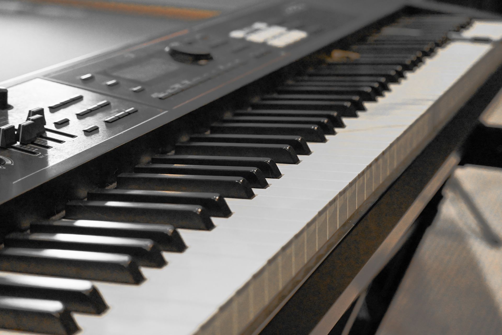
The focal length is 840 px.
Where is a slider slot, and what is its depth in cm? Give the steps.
Position in the image: (60, 133)
Opposite edges: (45, 129), (76, 136)
Size in pixels = √((76 − 45)² + (136 − 129)²) = 32 px
Actual size ≈ 2.0 cm
Distance from the camera = focal length × actual size / size in pixels = 840 × 2.0 / 32 = 52.5 cm
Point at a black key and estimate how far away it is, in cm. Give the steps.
Position in the image: (91, 243)
Opposite edges: (5, 237), (161, 255)
Size in pixels = √((161 − 5)² + (255 − 237)²) = 157 px
Actual size ≈ 8.5 cm
Distance from the camera = focal length × actual size / size in pixels = 840 × 8.5 / 157 = 45.5 cm
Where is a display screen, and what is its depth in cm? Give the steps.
Position in the image: (147, 70)
Opposite edges: (112, 74), (177, 65)
Size in pixels = √((177 − 112)² + (74 − 65)²) = 66 px
Actual size ≈ 5.1 cm
Distance from the camera = focal length × actual size / size in pixels = 840 × 5.1 / 66 = 64.9 cm
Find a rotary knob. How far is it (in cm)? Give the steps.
Position in the image: (188, 54)
Opposite edges: (164, 49), (212, 57)
Size in pixels = √((212 − 164)² + (57 − 49)²) = 49 px
Actual size ≈ 4.0 cm
Distance from the camera = focal length × actual size / size in pixels = 840 × 4.0 / 49 = 68.6 cm
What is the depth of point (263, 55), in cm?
74.5
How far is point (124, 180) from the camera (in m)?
0.538
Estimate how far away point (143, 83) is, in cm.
63.1
